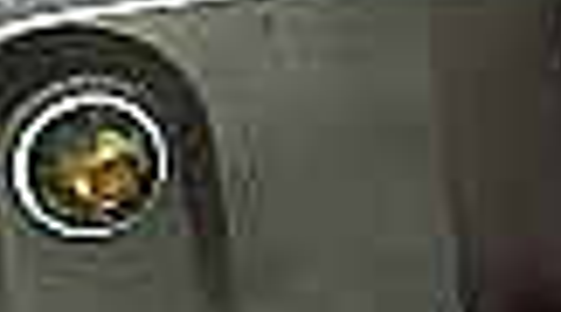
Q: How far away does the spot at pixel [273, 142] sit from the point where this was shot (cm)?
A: 27.3
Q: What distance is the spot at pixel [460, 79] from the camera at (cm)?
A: 38.2
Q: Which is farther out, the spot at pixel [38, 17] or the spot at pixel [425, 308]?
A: spot at pixel [425, 308]
